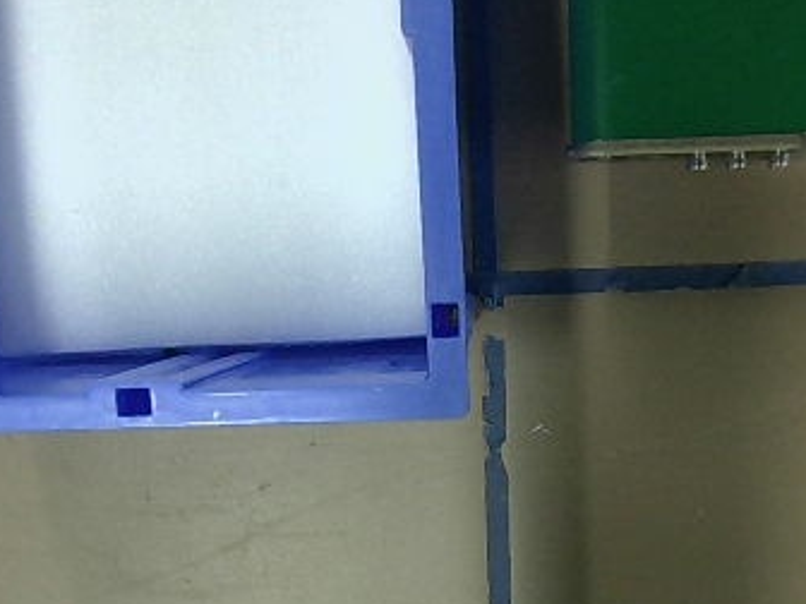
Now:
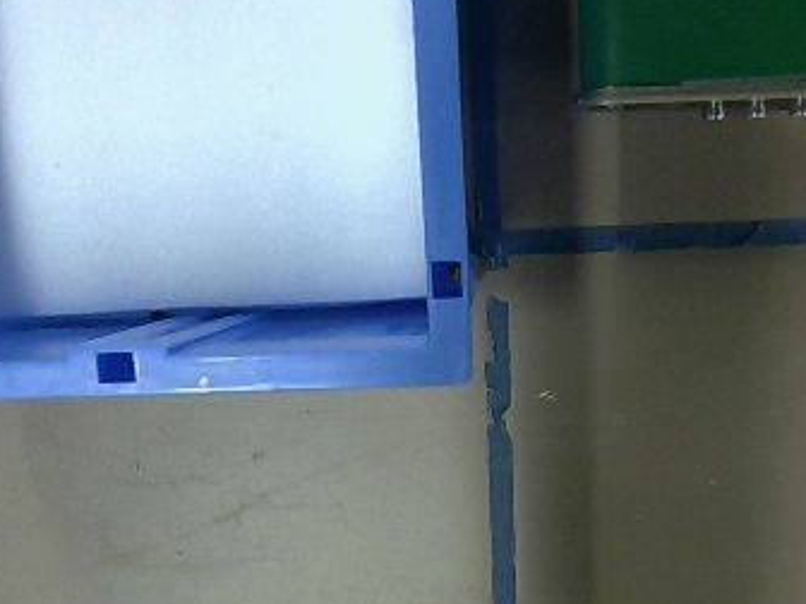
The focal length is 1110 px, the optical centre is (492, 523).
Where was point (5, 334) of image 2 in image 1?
[27, 370]
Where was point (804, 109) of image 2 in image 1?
[783, 159]
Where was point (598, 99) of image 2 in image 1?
[588, 151]
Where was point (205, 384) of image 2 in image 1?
[217, 418]
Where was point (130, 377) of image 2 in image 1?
[147, 411]
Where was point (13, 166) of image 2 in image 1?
[35, 212]
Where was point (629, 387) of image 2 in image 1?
[620, 421]
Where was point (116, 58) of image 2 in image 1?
[134, 111]
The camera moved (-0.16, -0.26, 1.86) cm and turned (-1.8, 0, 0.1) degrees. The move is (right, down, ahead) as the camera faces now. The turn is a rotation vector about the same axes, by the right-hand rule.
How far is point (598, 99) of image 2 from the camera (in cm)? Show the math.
Same point in image 1: (588, 151)
Lens distortion: small
With the camera's turn undone = (588, 151) rotated by (1.8, 0, -0.1) degrees = (588, 112)
Shift in y = 112 - 99 = 13 px
Pixels from centre = 112 - 523 = -411 px
Depth = (focal length × move down - pixels from centre × move ahead) / shift = (1110 × (-0.26) - (-411) × 1.86) / 13 = (-288.6 - (-764.46)) / 13 = 475.86 / 13 = 36.6 cm
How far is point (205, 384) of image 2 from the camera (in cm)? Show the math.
Same point in image 1: (217, 418)
Lens distortion: small
With the camera's turn undone = (217, 418) rotated by (1.8, 0, -0.1) degrees = (216, 383)
Shift in x = 216 - 205 = 11 px
Pixels from centre = 216 - 492 = -276 px
Depth = (focal length × move right - pixels from centre × move ahead) / shift = (1110 × (-0.16) - (-276) × 1.86) / 11 = (-177.6 - (-513.36)) / 11 = 335.76 / 11 = 30.5 cm
